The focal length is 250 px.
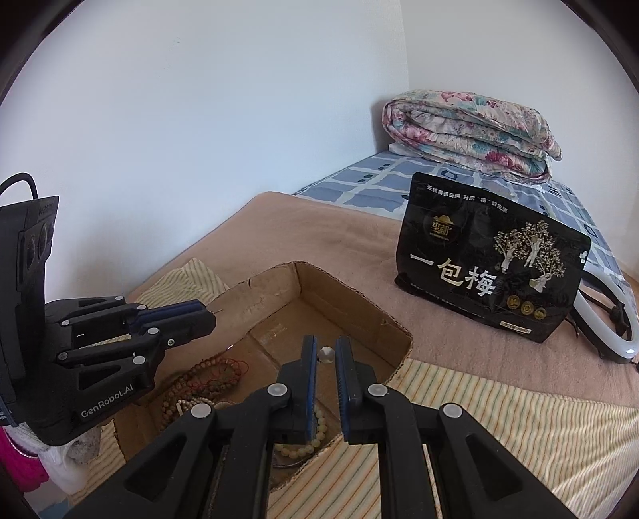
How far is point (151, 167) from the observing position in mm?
328

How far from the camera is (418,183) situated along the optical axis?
0.249 metres

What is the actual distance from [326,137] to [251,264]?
53.2 cm

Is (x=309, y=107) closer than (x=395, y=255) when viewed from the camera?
No

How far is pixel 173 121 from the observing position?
1.052 ft

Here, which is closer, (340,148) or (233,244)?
(233,244)

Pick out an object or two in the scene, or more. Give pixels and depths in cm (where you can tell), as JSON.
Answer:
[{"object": "pale bead bracelet", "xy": [305, 450]}, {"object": "black snack bag", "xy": [491, 260], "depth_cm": 22.6}, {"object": "open cardboard box", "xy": [276, 288], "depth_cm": 28.1}, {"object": "folded floral quilt", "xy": [471, 132], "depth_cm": 67.2}, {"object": "white ring light", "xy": [611, 319]}]

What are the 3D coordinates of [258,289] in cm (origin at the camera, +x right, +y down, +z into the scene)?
(-6.9, 1.3, 26.8)

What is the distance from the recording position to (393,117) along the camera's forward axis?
79.3 centimetres

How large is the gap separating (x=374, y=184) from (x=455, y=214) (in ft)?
1.502

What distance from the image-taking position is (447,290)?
0.873ft

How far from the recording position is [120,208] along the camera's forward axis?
307 millimetres

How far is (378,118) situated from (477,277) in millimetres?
949

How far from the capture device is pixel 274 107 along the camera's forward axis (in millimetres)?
486

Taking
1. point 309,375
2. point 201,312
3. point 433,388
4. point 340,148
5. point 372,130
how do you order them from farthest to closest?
1. point 372,130
2. point 340,148
3. point 433,388
4. point 201,312
5. point 309,375

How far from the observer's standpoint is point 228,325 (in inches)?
10.02

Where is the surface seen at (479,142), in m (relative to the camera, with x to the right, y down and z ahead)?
(0.597, -0.513, 0.683)

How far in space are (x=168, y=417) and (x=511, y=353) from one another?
37.8 cm
